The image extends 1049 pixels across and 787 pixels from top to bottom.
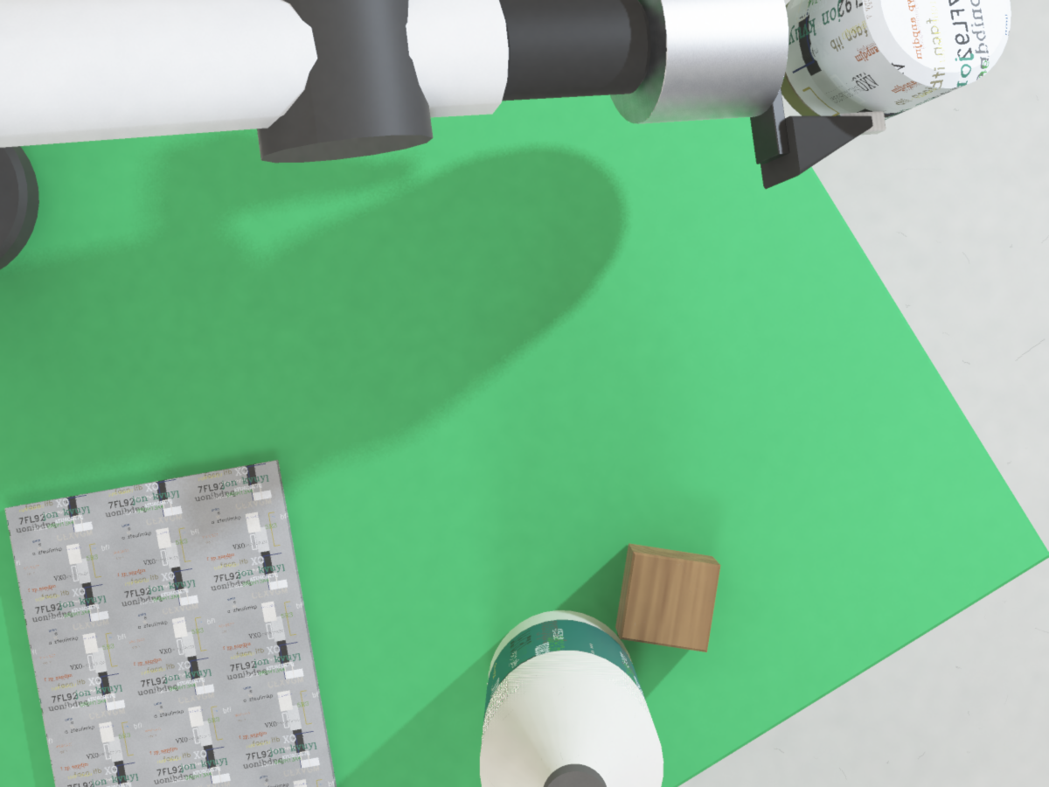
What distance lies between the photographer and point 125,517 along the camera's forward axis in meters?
1.156

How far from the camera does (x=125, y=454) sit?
3.820ft

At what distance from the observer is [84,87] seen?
0.764 m

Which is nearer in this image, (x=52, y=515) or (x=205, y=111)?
(x=205, y=111)

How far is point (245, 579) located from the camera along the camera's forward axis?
1157 mm

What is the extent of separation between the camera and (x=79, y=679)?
3.800 feet

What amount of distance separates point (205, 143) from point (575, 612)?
35.5 centimetres

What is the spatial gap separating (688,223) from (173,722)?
0.425m

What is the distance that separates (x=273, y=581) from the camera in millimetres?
1157

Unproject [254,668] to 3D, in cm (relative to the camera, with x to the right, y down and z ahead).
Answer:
(-16.0, 16.3, 115.8)

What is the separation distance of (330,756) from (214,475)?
0.597 ft

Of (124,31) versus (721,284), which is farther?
(721,284)

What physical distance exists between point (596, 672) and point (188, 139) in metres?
0.423

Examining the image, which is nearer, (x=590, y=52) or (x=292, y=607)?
(x=590, y=52)

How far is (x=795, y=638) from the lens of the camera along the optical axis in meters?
1.168

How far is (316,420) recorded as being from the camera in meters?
1.164

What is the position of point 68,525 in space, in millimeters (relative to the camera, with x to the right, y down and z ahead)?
(-269, 78, 1156)
